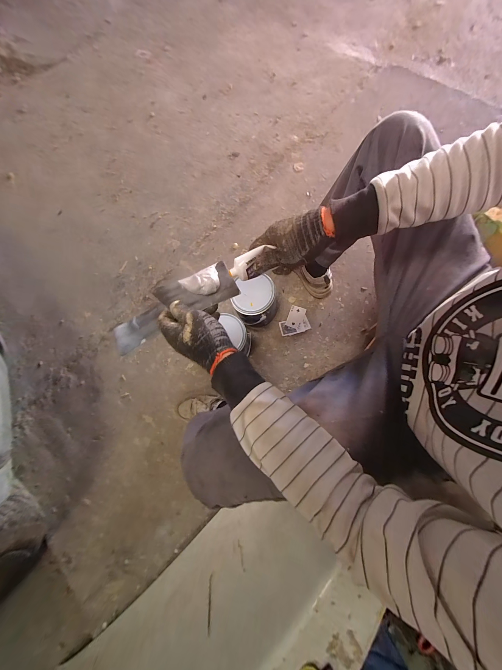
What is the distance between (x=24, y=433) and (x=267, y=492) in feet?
2.920

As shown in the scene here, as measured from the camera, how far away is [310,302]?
84.0 centimetres

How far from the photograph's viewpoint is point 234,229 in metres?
0.960

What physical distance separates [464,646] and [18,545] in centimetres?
85.7

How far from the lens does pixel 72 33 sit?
1188 mm

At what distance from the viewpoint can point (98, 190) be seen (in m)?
1.030

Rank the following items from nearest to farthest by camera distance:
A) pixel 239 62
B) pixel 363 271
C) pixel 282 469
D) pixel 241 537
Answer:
1. pixel 282 469
2. pixel 241 537
3. pixel 363 271
4. pixel 239 62

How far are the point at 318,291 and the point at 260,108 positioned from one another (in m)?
1.017

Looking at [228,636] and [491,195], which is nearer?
[491,195]

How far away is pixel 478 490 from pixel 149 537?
791mm

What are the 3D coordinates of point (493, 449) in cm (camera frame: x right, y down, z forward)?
(21.0, 9.9, 19.9)

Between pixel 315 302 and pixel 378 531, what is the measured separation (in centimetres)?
71.2

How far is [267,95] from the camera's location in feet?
3.767

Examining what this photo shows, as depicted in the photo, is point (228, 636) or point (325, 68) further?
point (325, 68)

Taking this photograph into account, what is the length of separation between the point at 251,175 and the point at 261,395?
3.523 ft

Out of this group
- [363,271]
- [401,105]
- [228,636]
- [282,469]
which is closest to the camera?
[282,469]

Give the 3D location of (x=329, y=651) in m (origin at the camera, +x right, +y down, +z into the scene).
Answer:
(0.105, 0.419, 0.304)

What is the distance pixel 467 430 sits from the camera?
0.728 feet

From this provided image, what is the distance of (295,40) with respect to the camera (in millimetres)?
1253

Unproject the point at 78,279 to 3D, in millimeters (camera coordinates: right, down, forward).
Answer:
(-680, -218, 902)

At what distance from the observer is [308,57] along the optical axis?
1.187 metres

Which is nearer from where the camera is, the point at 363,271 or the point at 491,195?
the point at 491,195

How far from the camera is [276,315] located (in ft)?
2.768
